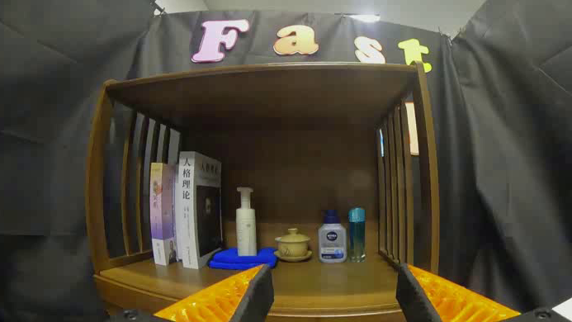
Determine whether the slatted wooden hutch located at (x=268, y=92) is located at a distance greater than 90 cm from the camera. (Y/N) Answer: N
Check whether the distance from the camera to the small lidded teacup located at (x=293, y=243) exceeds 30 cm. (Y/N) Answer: Y
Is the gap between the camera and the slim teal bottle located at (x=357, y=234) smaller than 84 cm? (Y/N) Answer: Y
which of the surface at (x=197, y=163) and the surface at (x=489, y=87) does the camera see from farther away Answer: surface at (x=489, y=87)
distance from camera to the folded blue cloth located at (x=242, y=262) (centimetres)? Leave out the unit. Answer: 49.6
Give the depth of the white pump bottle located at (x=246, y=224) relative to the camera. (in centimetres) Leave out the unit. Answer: 56.3
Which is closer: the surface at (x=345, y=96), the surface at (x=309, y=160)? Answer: surface at (x=345, y=96)
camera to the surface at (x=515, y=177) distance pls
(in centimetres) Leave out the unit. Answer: 75.0
